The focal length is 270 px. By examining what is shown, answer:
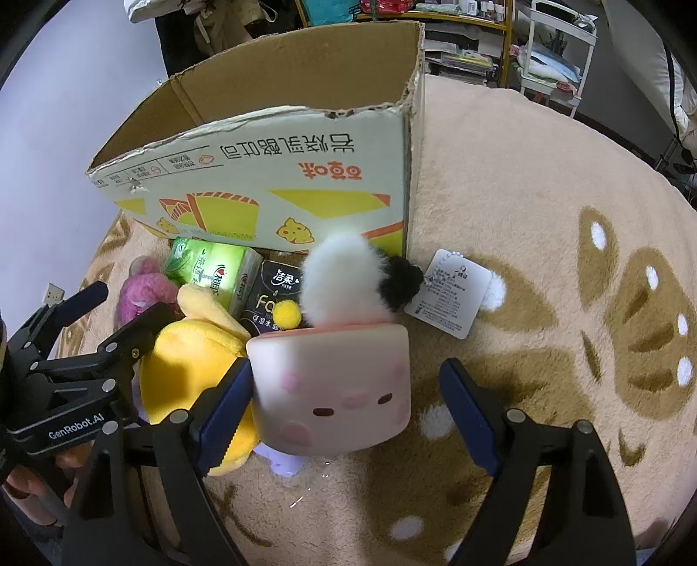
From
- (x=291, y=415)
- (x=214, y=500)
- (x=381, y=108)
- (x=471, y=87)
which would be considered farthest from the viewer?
(x=471, y=87)

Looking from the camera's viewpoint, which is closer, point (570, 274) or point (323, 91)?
point (570, 274)

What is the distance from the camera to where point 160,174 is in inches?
4.40

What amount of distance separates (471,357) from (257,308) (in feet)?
0.430

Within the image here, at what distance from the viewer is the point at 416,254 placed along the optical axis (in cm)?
17.0

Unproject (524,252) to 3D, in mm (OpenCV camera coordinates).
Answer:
(123, -26, 156)

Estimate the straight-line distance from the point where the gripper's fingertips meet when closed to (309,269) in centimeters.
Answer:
5.3

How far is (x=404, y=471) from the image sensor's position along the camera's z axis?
0.409 feet

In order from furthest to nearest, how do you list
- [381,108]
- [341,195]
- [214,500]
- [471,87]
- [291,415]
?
[471,87] > [214,500] > [341,195] > [291,415] > [381,108]

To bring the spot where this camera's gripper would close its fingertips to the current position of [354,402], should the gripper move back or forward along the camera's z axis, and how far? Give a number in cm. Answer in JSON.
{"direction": "back", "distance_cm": 3.5}

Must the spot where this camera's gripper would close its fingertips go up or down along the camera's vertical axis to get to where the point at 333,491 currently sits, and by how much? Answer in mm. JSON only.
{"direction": "down", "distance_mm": 85}

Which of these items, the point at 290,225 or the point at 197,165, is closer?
the point at 197,165

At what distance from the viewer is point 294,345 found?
3.69 inches

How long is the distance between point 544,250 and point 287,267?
0.586 feet

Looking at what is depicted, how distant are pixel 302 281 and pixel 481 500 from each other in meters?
0.170

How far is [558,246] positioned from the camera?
0.496 ft

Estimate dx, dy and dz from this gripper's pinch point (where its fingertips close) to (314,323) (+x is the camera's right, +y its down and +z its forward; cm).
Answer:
(-1.8, -1.9, 0.7)

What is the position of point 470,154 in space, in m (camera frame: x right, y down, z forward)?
(0.108, -0.117, 0.196)

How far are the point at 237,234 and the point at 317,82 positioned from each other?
0.478 ft

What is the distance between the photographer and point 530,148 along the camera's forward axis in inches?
7.50

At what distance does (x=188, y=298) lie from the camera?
0.138 m

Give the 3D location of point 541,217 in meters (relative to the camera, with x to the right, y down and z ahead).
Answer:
(0.149, -0.056, 0.162)

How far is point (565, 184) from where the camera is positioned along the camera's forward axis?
16.8 centimetres

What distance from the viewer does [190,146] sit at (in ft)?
0.294

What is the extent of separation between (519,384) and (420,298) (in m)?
0.083

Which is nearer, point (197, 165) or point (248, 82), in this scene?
point (197, 165)

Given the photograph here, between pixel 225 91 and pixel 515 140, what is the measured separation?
28.9cm
